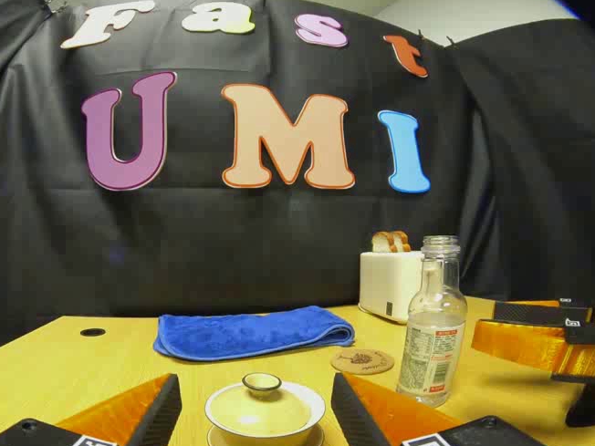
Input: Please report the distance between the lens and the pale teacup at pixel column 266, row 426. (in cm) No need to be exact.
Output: 14
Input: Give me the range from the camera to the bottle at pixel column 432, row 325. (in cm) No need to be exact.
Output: 22
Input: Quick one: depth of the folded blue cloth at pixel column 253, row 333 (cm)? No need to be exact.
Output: 44
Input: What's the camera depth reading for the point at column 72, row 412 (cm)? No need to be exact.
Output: 16
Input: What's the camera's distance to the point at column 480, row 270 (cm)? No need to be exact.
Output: 75
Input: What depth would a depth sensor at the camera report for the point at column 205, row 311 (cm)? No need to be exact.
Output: 65
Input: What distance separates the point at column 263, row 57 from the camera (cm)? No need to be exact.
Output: 72
